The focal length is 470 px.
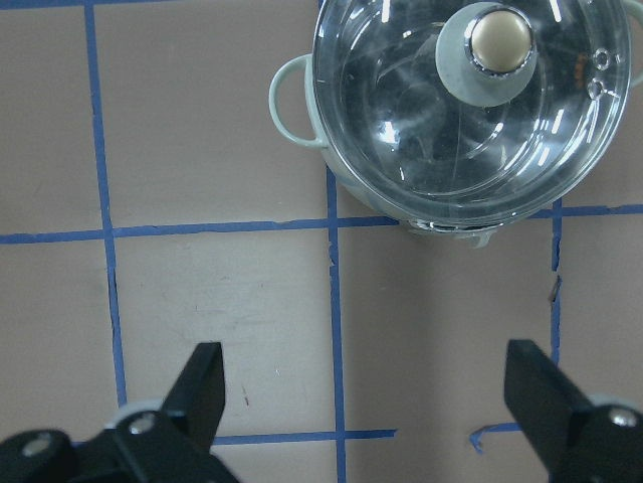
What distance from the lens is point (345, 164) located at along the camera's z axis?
0.35 m

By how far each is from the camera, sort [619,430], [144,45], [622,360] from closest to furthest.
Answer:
1. [619,430]
2. [144,45]
3. [622,360]

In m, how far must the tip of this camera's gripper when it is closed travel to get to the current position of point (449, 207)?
0.23

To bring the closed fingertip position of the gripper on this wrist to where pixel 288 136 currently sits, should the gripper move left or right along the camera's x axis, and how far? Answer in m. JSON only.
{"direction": "left", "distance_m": 0.043}

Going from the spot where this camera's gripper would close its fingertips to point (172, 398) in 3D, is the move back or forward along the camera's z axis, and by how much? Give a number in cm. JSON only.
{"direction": "back", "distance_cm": 4.8}

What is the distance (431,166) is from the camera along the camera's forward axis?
0.44 m

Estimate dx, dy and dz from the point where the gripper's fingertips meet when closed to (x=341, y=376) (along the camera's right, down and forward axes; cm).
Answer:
(0.1, 11.1, 35.6)

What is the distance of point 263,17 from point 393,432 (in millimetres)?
461

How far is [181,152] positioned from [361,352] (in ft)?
0.94

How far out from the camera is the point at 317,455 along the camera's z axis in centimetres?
52.5

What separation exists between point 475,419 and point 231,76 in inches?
17.78

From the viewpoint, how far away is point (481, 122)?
1.434 ft

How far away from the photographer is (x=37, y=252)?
497 millimetres

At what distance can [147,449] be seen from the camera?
0.09 m

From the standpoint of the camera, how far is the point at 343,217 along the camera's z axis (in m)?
0.50

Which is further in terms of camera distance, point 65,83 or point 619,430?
point 65,83

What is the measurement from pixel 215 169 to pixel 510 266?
32.9 cm

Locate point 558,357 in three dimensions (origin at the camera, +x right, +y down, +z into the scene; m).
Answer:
(0.251, 0.129, 0.515)

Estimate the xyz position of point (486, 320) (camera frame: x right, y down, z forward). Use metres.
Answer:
(0.170, 0.088, 0.510)

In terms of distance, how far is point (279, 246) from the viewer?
49.9 centimetres

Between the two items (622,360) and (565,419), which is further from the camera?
(622,360)

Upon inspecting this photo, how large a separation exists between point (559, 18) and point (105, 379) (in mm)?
559

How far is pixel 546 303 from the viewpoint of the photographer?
50.8 cm

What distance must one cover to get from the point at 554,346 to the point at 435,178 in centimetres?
23.8

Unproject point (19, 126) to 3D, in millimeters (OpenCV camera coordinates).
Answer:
(-320, -117, 483)

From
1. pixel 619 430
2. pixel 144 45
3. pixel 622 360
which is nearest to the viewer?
pixel 619 430
